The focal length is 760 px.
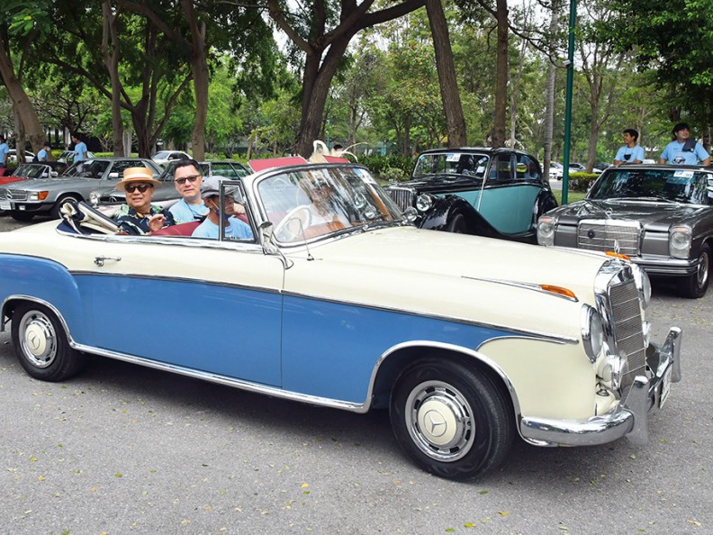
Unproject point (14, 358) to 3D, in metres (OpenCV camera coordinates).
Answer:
(-2.87, 0.77, 6.29)

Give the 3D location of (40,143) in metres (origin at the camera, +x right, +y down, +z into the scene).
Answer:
(-8.76, -3.44, 20.69)

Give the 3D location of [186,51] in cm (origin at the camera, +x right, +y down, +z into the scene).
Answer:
(-464, -590, 2049)

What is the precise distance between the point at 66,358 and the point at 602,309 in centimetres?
380

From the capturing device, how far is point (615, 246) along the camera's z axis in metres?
9.02

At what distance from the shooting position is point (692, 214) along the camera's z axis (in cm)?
935

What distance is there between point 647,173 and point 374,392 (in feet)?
24.7

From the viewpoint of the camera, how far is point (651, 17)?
39.8ft

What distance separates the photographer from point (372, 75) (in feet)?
139

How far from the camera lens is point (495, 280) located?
4014mm

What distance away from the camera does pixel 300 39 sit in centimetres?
1725

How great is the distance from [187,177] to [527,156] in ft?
27.8

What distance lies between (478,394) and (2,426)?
3.05m

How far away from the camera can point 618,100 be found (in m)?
45.4

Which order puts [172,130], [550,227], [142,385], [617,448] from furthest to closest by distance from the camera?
1. [172,130]
2. [550,227]
3. [142,385]
4. [617,448]

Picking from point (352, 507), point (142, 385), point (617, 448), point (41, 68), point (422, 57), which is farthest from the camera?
point (422, 57)

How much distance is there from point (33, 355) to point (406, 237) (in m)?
3.02

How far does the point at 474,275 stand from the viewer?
4.09 metres

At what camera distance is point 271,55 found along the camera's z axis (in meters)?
26.3

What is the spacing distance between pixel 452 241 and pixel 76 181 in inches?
528

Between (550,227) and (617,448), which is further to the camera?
(550,227)

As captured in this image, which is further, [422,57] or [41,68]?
[422,57]

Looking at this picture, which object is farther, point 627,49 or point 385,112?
point 385,112
